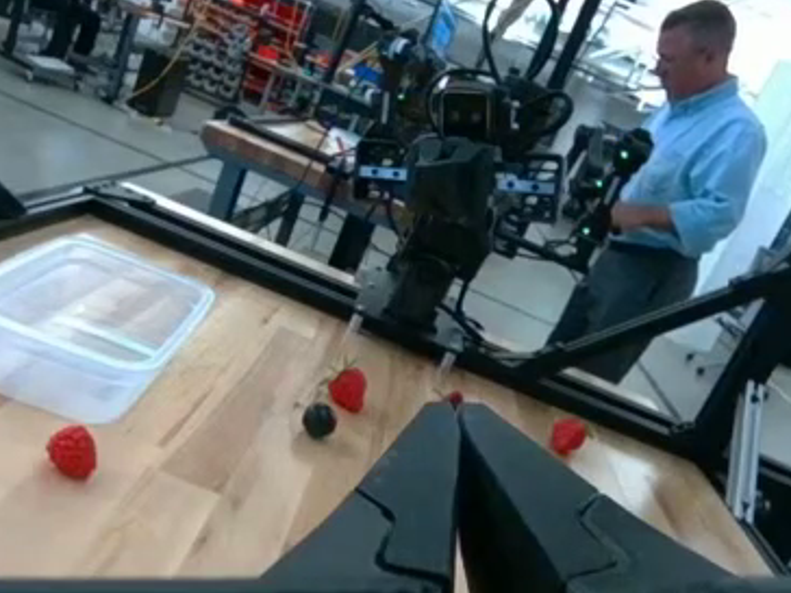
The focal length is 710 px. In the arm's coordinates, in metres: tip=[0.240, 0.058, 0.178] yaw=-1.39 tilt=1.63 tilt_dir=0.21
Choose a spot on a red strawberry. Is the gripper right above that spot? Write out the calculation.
Red strawberry: at (72, 450)
Where the gripper would land: below the picture
Error right in the picture ≈ -0.126 m
Error up in the picture ≈ 0.230 m
Picture right, in the arm's axes = (cos(yaw), sin(yaw)) = (cos(-1.39), sin(-1.39)) = (0.180, -0.984)
Picture up, in the arm's axes = (-sin(yaw), cos(yaw)) = (0.984, 0.180)
Move = error right * picture right + error up * picture up = -0.126 * (0.180, -0.984) + 0.230 * (0.984, 0.180) = (0.204, 0.165) m
Target = tip + move = (0.240, 0.058) + (0.204, 0.165) = (0.444, 0.223) m
Distance to move = sqrt(0.204^2 + 0.165^2) = 0.262 m
Lined up (within 0.02 m)? 0.262 >= 0.02, so no
